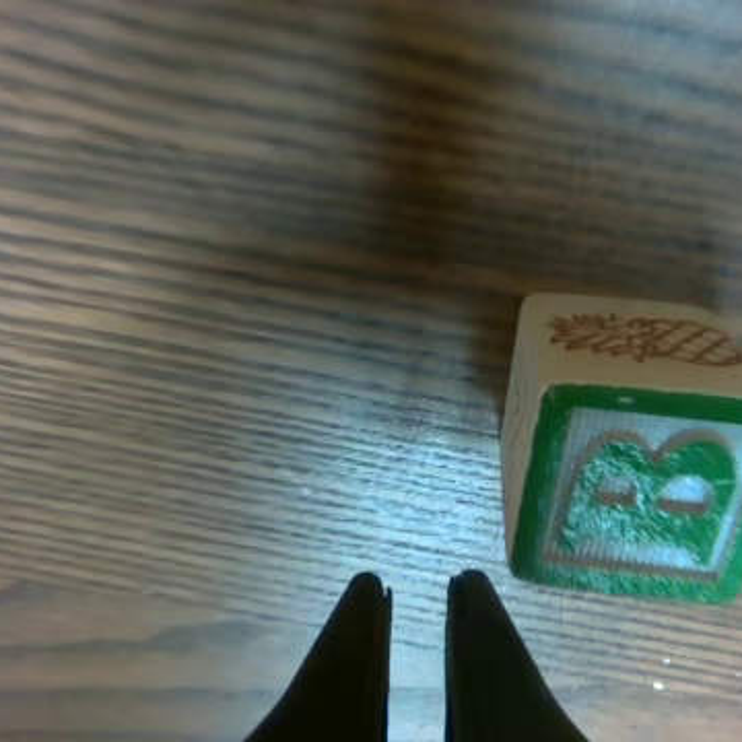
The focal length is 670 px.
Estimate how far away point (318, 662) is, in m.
0.068
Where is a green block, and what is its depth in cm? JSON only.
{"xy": [660, 464], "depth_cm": 7.4}
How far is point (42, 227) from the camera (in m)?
0.103
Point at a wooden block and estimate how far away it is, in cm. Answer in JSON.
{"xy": [650, 423], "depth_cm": 7.3}
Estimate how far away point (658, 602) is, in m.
0.126
